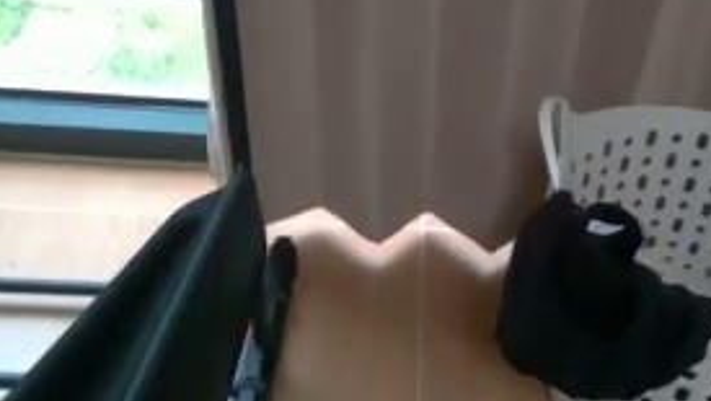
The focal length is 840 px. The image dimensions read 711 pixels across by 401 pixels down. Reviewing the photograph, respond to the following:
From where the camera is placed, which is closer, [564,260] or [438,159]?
[564,260]

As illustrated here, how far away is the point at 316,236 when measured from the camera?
1287 millimetres

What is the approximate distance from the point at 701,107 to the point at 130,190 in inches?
33.60

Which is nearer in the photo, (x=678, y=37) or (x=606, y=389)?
(x=606, y=389)

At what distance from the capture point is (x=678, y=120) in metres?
1.01

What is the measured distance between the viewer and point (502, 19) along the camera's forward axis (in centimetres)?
101.8

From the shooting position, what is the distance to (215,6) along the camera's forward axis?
806 millimetres

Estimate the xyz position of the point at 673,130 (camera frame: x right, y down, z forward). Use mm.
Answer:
(404, -90, 1016)

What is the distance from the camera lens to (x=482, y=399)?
1033 mm

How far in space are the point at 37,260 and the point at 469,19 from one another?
2.204ft

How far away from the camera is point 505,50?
3.415ft

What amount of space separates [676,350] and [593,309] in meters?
0.09

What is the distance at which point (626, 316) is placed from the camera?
0.74 metres

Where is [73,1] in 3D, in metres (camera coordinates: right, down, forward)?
(-0.412, -0.297, 1.363)

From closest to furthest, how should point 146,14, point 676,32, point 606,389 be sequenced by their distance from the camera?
point 606,389, point 676,32, point 146,14

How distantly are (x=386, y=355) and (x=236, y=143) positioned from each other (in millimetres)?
359

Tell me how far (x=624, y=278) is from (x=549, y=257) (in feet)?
0.24

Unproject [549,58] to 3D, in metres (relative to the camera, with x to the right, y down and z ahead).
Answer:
(0.252, -0.184, 1.063)

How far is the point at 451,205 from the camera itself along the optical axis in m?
1.22

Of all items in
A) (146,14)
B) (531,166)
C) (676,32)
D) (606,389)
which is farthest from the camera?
(146,14)

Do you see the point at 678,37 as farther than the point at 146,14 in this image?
No

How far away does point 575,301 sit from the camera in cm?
76.9

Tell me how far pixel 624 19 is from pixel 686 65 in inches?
3.99
